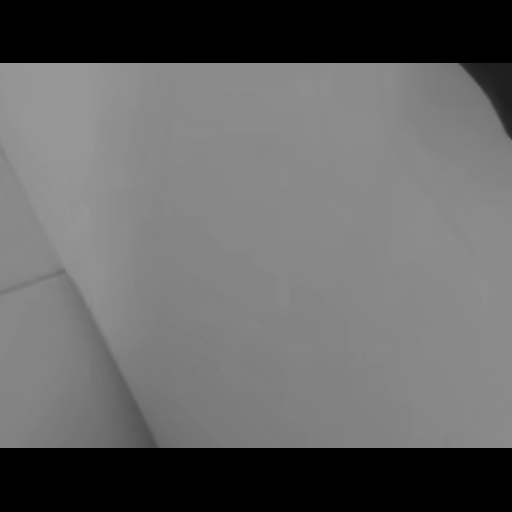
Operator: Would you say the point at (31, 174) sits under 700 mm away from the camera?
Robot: no
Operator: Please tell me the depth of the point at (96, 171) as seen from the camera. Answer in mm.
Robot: 708 mm
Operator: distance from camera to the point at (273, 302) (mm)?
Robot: 485 mm
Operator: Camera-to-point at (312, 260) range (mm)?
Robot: 428 mm
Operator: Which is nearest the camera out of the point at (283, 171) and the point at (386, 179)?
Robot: the point at (386, 179)
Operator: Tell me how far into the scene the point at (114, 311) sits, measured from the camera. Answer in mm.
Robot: 818 mm
